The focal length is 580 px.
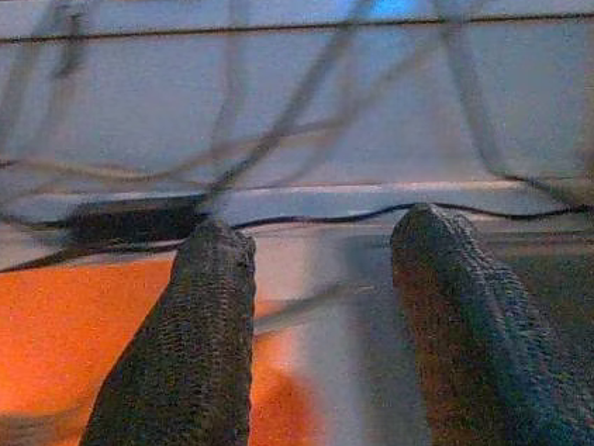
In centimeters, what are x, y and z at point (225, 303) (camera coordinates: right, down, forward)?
(-1.0, 1.1, 7.7)

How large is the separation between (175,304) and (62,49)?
53.0 cm

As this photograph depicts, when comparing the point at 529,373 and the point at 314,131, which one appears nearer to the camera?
the point at 529,373

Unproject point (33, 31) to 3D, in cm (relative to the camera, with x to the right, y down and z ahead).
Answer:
(-24.7, -17.9, 51.4)

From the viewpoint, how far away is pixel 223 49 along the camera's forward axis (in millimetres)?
524

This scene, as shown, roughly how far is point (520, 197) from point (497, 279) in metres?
0.51

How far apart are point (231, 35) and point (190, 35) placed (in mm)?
39

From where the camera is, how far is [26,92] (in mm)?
542

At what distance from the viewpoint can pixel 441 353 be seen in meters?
0.08

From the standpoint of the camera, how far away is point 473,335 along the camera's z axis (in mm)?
69

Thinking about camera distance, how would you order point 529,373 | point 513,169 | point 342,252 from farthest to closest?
point 513,169
point 342,252
point 529,373

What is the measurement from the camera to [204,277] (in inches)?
3.18

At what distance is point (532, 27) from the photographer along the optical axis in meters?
0.51

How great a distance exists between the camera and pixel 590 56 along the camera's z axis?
0.52 metres

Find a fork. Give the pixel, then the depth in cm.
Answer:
(11, 431), 24.6 cm

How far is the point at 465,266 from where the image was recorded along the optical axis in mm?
79

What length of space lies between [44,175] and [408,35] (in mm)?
382

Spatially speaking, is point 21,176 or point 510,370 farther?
point 21,176

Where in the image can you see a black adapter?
[133,218]
